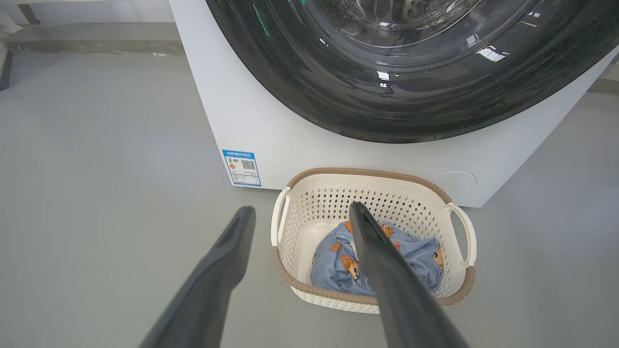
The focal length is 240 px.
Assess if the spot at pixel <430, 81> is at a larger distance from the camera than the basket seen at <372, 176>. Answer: Nope.
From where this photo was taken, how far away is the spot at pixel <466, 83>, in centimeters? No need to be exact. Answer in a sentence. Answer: The spot at pixel <466, 83> has a depth from the camera of 29 cm.
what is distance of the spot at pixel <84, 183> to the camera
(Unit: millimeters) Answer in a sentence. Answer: Along the camera's viewing axis, the spot at pixel <84, 183> is 552 mm out.
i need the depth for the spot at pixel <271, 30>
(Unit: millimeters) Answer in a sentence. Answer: In this image, the depth of the spot at pixel <271, 30> is roughly 279 mm.
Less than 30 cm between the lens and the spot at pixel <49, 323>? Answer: Nope.
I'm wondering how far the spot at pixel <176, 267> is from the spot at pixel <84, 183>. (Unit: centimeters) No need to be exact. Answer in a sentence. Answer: The actual distance between the spot at pixel <84, 183> and the spot at pixel <176, 267> is close to 35 cm.
